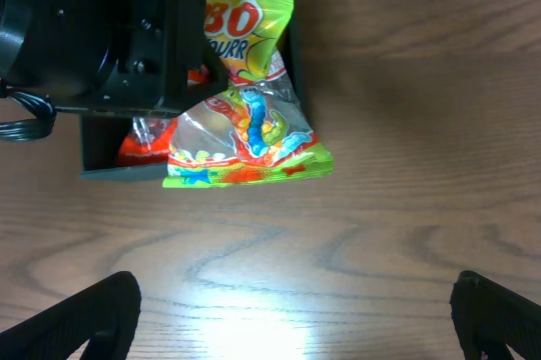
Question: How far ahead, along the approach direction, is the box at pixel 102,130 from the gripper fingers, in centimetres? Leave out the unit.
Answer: 22.5

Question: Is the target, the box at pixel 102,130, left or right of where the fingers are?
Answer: left

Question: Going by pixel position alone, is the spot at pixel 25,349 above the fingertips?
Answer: no

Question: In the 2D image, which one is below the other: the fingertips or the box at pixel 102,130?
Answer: the fingertips

